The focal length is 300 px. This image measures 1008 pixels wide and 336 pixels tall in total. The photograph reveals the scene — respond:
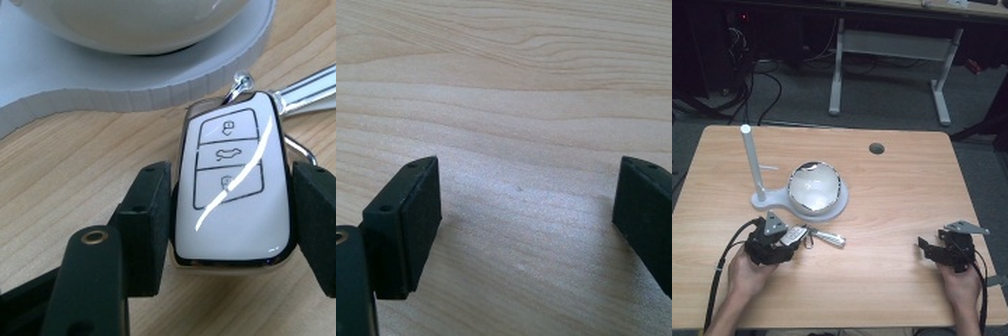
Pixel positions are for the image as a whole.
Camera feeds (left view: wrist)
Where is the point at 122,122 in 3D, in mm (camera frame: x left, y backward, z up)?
(23, -159, 23)

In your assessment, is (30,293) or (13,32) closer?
(30,293)

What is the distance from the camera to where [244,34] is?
0.540 feet

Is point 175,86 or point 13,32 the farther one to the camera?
point 13,32

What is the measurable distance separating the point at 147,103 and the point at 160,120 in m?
0.011

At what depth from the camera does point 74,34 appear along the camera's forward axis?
12.8cm

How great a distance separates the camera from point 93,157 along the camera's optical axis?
5.94 inches

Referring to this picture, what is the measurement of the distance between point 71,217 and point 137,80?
0.072 m

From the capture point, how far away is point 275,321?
0.109 meters

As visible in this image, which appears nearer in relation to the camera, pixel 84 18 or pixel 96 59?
pixel 84 18

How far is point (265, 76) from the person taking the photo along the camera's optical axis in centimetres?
16.6

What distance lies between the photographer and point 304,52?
0.565ft

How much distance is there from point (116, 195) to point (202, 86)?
0.070 metres

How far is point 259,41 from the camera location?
0.539 ft

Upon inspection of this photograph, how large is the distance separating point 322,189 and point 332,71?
93 millimetres

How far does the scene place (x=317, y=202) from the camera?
0.077 m

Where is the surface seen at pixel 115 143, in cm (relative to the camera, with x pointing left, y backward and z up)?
(2.5, -15.4, 1.2)
